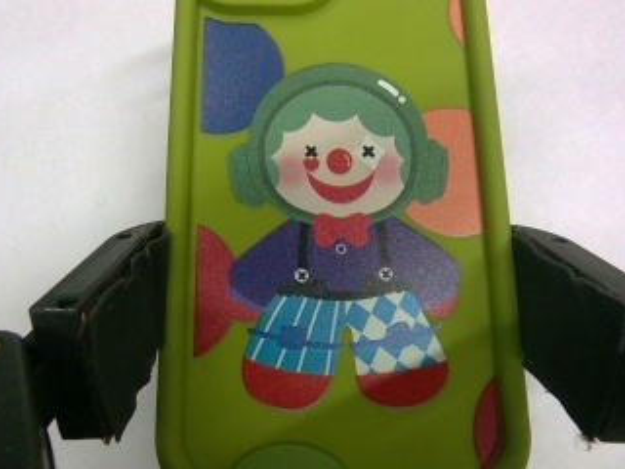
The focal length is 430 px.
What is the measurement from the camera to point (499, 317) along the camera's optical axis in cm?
8.5

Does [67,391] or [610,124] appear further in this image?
[610,124]

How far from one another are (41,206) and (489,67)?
15.3cm

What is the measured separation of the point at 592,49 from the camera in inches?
6.46

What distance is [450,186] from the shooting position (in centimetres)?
8.9

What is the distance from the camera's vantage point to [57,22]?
18.0 centimetres

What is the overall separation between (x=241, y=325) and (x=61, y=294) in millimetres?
33

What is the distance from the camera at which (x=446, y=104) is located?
0.305 feet

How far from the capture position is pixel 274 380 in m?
0.08

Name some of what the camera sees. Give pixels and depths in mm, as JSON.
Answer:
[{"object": "phone", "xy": [340, 235], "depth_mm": 87}]

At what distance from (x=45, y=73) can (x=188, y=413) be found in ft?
0.53

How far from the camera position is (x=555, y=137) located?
154 millimetres

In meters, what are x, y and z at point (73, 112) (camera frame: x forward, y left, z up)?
(0.165, 0.096, 0.049)

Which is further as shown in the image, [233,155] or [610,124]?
[610,124]

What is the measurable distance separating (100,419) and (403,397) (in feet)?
0.18

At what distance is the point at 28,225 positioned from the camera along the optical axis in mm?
150

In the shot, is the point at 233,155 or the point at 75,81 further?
the point at 75,81

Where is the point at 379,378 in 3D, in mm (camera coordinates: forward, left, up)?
(83, -13, -28)
